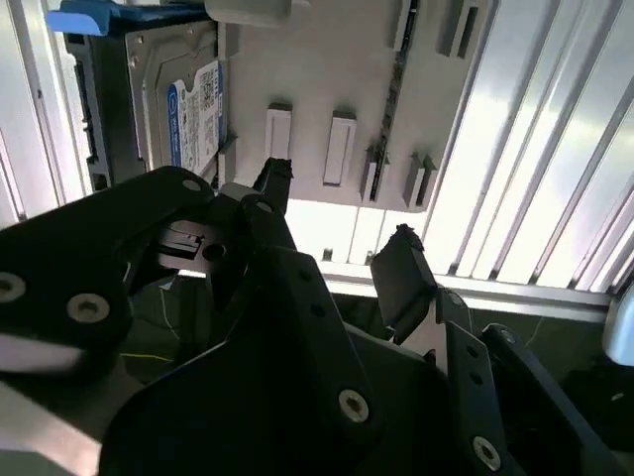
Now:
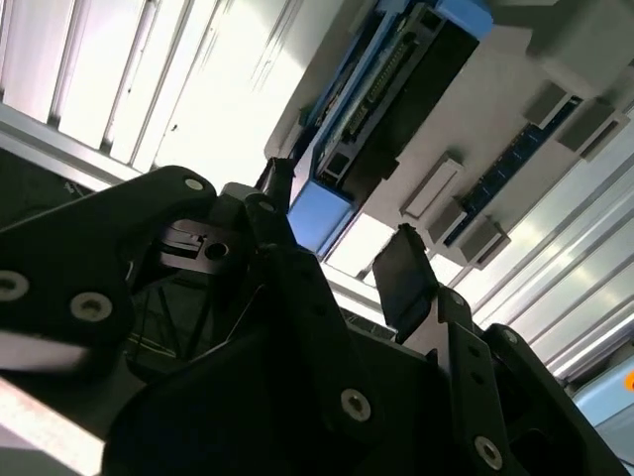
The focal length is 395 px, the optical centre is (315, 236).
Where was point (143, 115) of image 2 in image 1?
[81, 189]
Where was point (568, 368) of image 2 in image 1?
[606, 276]
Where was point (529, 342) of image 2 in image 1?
[542, 264]
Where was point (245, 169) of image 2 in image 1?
hidden
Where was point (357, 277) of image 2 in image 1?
[325, 258]
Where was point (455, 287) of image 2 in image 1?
[426, 235]
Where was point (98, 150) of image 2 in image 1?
hidden
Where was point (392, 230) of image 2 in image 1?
[332, 203]
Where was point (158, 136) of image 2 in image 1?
hidden
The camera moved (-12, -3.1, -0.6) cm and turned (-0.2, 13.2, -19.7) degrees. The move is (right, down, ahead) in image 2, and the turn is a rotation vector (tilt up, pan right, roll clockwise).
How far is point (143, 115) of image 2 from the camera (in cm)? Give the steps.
Match in image 1: (81, 189)
Lens distortion: small
Corrected for the turn = (81, 189) rotated by (0.2, -13.2, 19.7) degrees = (-24, 71)
Disparity in x = -24 - 143 = -167 px
Pixels from centre = -24 - 315 = -339 px
Depth = (focal length * move right - pixels from centre * move ahead) / disparity = (395 * (-12) - (-339) * (-0.6)) / (-167) = (-4740 - 203.4) / (-167) = -4943.4 / (-167) = 29.6 cm
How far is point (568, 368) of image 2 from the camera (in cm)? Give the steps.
Match in image 1: (606, 276)
Lens distortion: small
Corrected for the turn = (606, 276) rotated by (0.2, -13.2, 19.7) degrees = (460, 340)
Disparity in x = 460 - 568 = -108 px
Pixels from centre = 460 - 315 = 145 px
Depth = (focal length * move right - pixels from centre * move ahead) / disparity = (395 * (-12) - 145 * (-0.6)) / (-108) = (-4740 - (-87)) / (-108) = -4653 / (-108) = 43.1 cm
